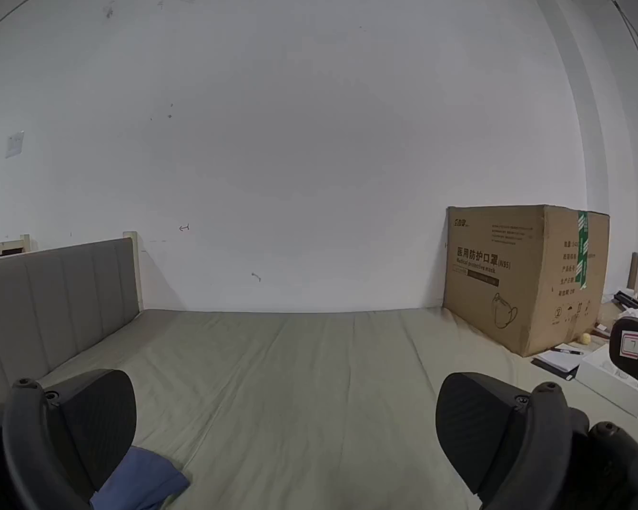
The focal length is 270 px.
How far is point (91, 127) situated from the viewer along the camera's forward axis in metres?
0.969

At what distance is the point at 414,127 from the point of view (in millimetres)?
1176

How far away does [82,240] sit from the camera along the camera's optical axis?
104.7cm

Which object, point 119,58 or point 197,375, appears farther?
point 119,58

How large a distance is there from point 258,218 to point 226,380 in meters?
0.717

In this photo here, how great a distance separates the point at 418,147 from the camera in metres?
1.193

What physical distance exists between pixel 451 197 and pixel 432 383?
0.943 metres

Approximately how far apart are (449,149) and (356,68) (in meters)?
0.607

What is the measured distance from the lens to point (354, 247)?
4.017 ft

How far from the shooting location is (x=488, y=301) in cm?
94.4

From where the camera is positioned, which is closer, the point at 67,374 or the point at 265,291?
the point at 67,374

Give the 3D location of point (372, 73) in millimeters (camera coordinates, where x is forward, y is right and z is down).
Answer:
(1117, 286, -874)

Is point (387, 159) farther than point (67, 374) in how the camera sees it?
Yes

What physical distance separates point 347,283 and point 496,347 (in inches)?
27.41

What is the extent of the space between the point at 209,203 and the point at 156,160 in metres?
0.346

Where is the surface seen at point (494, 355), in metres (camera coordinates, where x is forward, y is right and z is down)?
(0.748, 0.589, 0.334)

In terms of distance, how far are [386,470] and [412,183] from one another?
3.760 ft

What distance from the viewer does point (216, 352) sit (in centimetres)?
79.3

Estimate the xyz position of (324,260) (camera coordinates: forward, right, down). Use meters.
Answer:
(1.216, 0.026, 0.027)

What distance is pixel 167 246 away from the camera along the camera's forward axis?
3.678 feet

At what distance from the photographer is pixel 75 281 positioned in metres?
0.644
